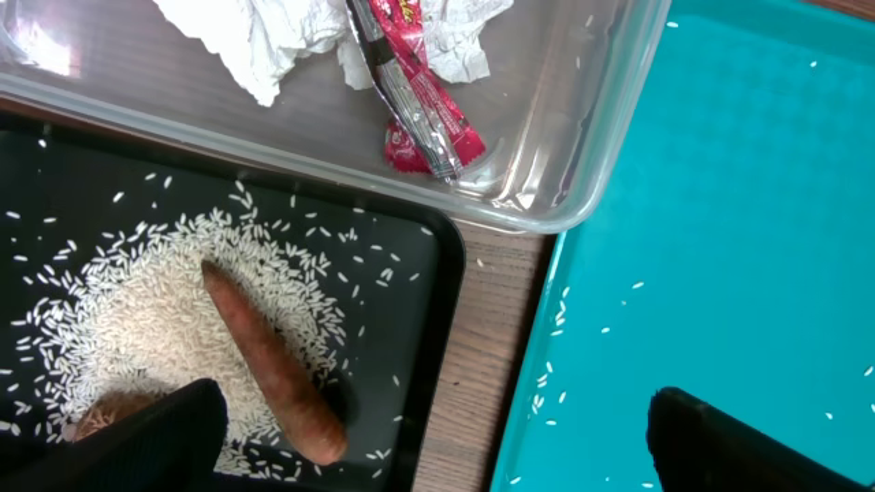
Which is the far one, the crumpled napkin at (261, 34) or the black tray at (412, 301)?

the black tray

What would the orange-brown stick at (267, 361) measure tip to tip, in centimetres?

12.5 centimetres

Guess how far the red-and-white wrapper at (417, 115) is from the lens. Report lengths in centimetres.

20.3 centimetres

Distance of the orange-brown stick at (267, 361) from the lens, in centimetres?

22.9 centimetres

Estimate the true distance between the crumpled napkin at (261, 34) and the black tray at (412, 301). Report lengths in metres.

0.153 metres

